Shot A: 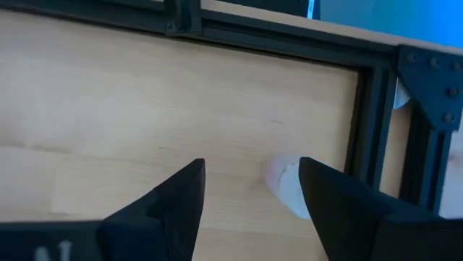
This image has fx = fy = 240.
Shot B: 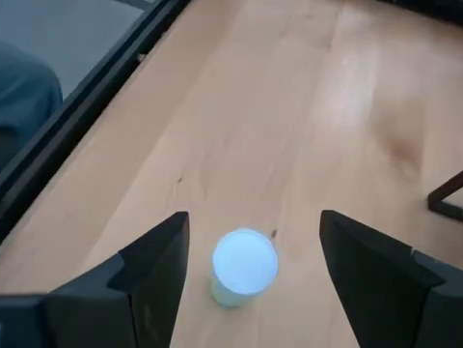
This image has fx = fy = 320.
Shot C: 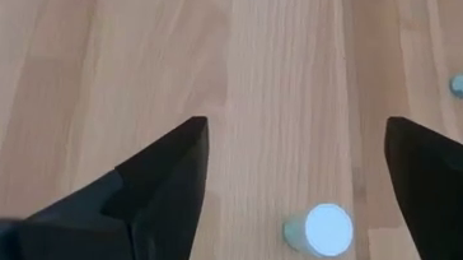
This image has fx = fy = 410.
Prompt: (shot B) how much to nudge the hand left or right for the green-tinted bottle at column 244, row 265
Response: left 0.2 inches

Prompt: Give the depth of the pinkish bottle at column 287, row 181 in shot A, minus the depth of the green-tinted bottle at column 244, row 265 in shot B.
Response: 0.9 inches

